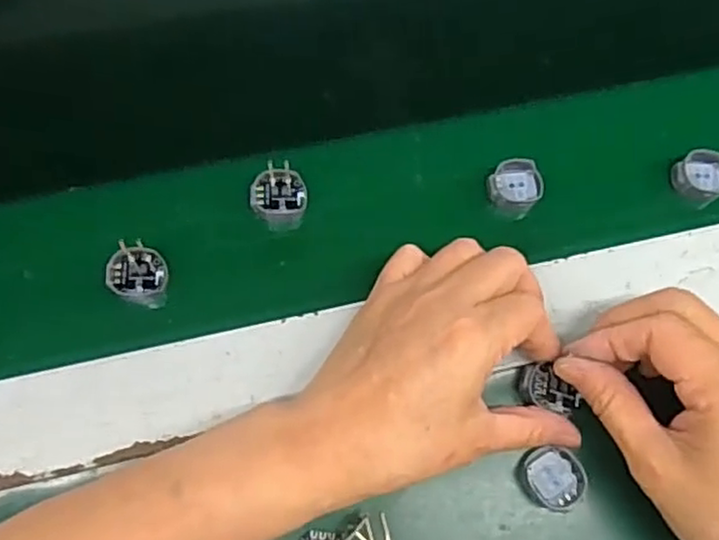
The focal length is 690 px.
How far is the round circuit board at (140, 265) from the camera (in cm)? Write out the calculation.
Opposite edges: (105, 268), (168, 268)
Actual span ≈ 3.2 cm
Apparent span = 168 - 105 = 63 px
Depth = focal length * actual span / apparent span = 690 * 3.2 / 63 = 35.0 cm
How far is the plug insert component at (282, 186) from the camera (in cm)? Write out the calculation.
Opposite edges: (249, 190), (307, 191)
Actual span ≈ 3.1 cm
Apparent span = sqrt((307 - 249)^2 + (191 - 190)^2) = 58 px
Depth = focal length * actual span / apparent span = 690 * 3.1 / 58 = 36.9 cm
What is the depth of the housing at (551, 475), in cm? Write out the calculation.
Opposite edges: (516, 478), (587, 478)
Actual span ≈ 3.3 cm
Apparent span = 587 - 516 = 71 px
Depth = focal length * actual span / apparent span = 690 * 3.3 / 71 = 32.1 cm
